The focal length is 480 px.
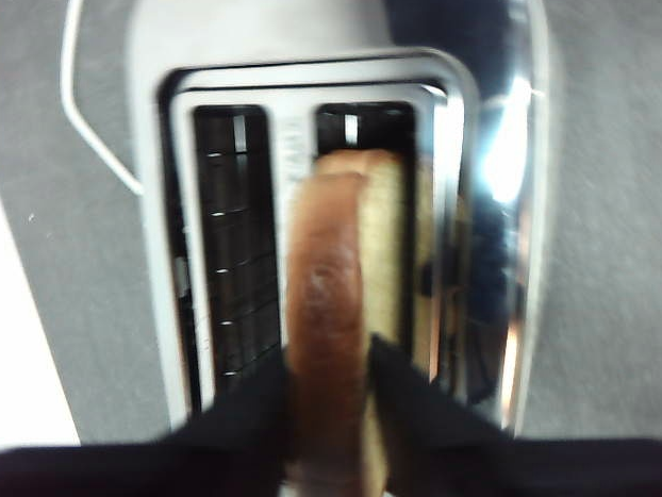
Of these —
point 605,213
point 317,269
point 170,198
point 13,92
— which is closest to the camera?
point 317,269

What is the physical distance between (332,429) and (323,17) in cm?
12.1

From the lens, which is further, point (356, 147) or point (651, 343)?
point (651, 343)

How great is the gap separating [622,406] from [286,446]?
0.965ft

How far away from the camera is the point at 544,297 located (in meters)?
0.322

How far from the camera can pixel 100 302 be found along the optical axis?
534 millimetres

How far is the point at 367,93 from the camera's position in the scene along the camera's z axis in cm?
15.2

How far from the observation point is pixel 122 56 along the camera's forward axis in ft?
1.371

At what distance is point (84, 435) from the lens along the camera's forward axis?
0.623 metres

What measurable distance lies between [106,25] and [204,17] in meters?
0.306

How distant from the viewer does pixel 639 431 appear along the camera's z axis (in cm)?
31.5

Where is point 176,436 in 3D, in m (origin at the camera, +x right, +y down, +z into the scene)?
(-0.026, 0.031, 0.081)

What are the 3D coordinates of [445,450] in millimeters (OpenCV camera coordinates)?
(18, 31, 74)

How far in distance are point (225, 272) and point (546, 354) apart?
0.235 metres

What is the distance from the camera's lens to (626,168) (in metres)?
0.281

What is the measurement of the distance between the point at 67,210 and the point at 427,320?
46.8 cm

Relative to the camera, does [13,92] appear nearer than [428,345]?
No

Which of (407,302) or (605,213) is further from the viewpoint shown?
(605,213)

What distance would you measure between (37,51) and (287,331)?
19.44 inches

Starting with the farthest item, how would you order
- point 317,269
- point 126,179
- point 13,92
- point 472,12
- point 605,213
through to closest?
point 13,92 > point 126,179 > point 605,213 > point 472,12 > point 317,269

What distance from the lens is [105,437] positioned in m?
0.605

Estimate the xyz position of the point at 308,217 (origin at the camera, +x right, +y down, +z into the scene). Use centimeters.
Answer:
(-0.5, -0.6, 10.1)

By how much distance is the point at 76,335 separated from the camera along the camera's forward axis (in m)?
0.572
